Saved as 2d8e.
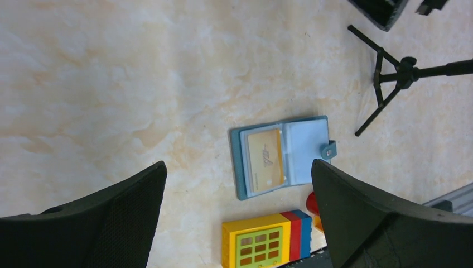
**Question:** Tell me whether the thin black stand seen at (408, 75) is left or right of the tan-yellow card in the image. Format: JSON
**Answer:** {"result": "right"}

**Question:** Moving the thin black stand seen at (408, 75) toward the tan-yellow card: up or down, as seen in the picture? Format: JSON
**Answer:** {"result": "down"}

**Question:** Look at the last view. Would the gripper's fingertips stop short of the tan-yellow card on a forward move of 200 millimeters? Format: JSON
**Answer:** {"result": false}

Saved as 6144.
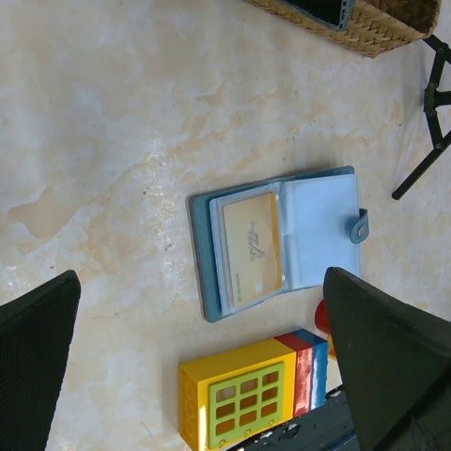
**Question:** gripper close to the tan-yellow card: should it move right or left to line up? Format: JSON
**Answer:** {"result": "right"}

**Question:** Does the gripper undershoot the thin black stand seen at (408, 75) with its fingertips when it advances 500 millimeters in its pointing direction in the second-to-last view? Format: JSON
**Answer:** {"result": false}

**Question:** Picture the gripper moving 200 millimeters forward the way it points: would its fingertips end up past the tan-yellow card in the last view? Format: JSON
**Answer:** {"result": true}

